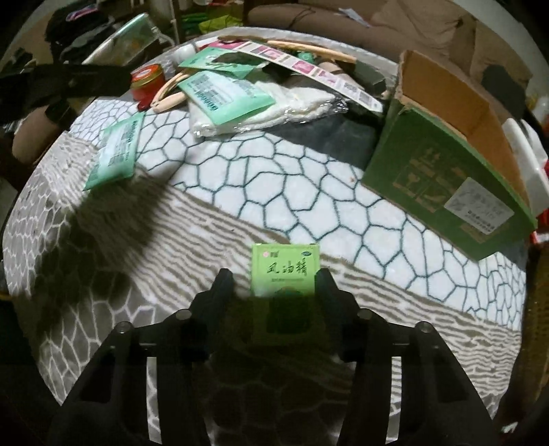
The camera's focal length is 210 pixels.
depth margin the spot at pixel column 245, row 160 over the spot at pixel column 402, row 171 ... 0.05 meters
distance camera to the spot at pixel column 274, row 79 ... 0.22 meters
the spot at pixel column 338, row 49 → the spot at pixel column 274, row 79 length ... 0.29 meters
